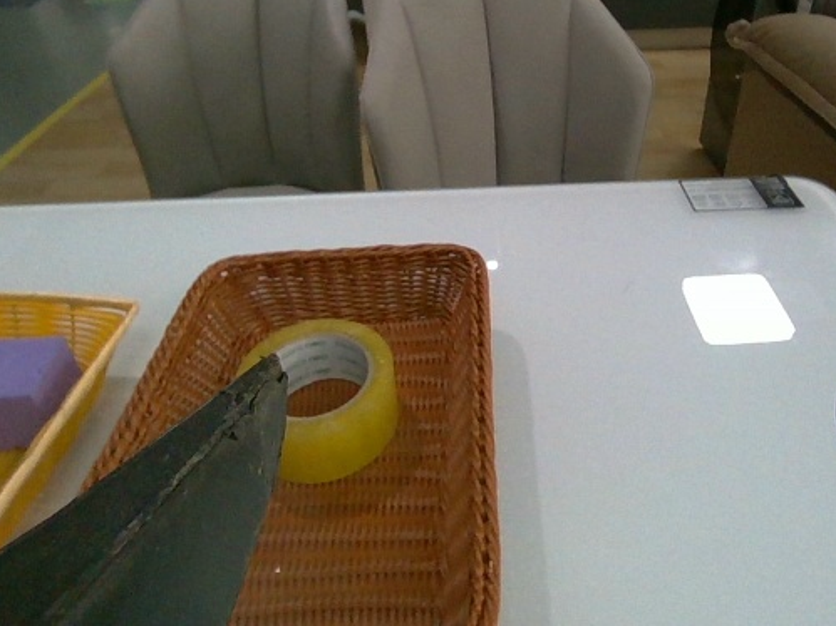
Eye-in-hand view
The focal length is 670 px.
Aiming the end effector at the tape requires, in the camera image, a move down.
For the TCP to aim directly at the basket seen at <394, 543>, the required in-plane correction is 8 cm to the left and 32 cm down.
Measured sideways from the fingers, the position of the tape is 13 cm to the left.
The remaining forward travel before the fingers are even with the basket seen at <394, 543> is 19 cm.
